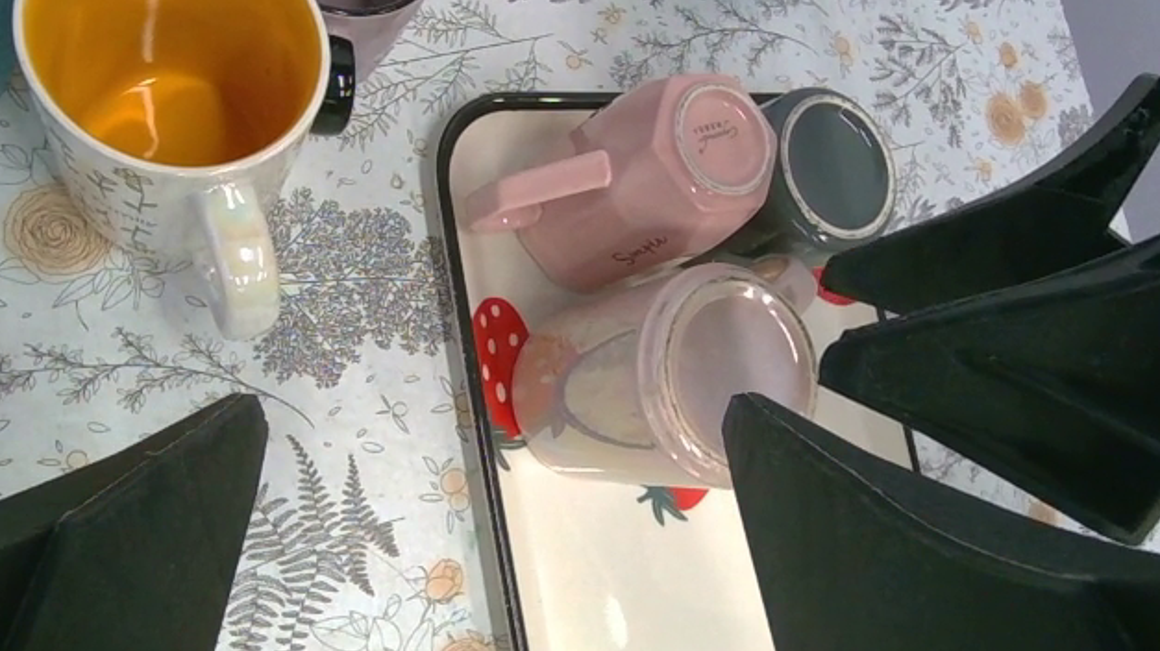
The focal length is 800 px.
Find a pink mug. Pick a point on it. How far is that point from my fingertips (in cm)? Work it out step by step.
Where the fingertips would meet: at (499, 401), depth ≈ 14.9 cm
Pink mug: at (618, 209), depth ≈ 32.8 cm
Forward = object depth - fingertip depth = 32.8 - 14.9 = 17.9 cm
Right of the fingertips ≈ 4.7 cm
Down from the fingertips ≈ -5.6 cm
Straight-line distance = sqrt(forward^2 + right^2 + down^2) = sqrt(17.9^2 + 4.7^2 + (-5.6)^2) = 19.3 cm
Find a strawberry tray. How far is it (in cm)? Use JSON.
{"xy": [629, 605], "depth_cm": 38.7}
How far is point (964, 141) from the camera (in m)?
0.55
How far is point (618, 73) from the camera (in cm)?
44.6
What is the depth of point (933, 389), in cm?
20.3
